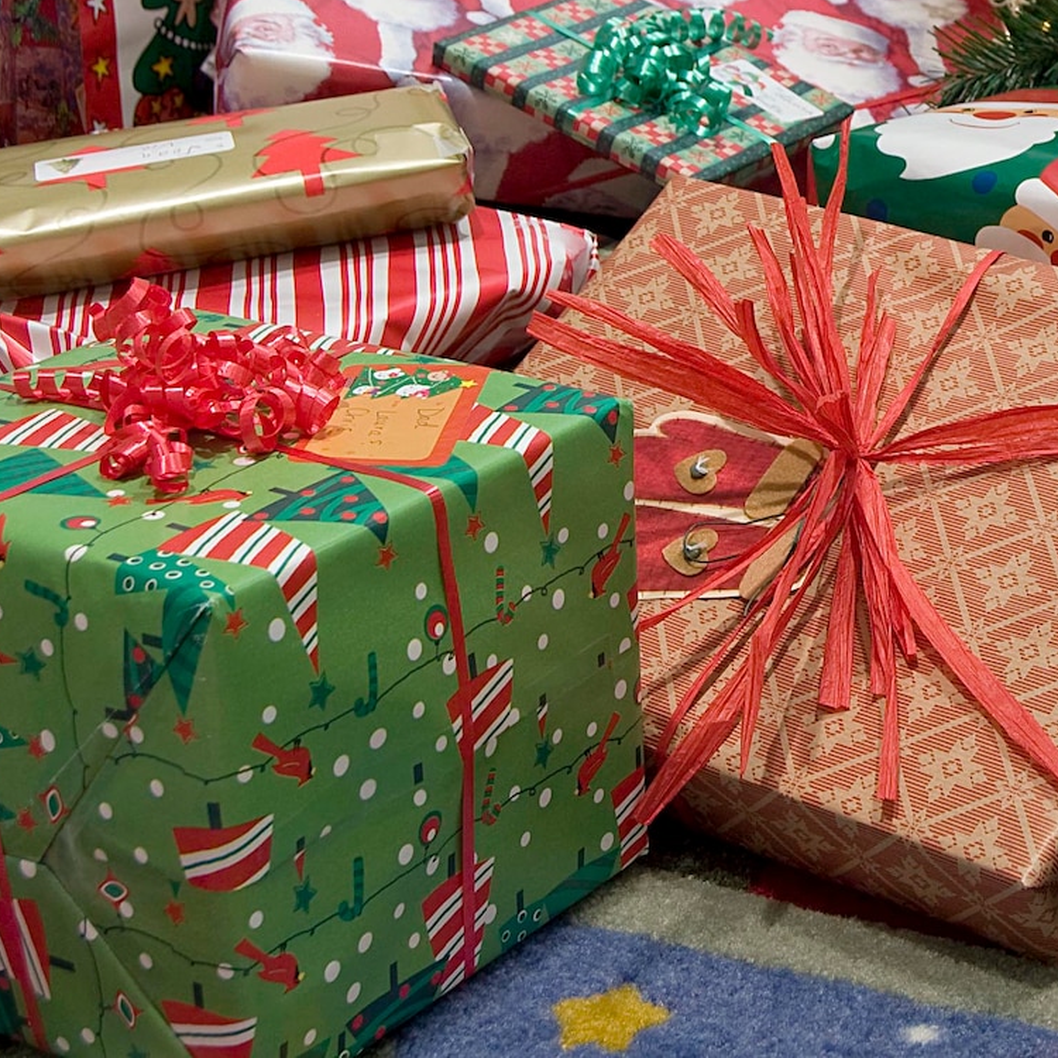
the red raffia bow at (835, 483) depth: 110.4 cm.
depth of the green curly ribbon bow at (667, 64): 139.3 cm.
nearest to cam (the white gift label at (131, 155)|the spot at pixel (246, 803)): The spot at pixel (246, 803).
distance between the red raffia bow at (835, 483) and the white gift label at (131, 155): 42.1 cm.
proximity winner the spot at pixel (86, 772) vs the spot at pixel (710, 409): The spot at pixel (86, 772).
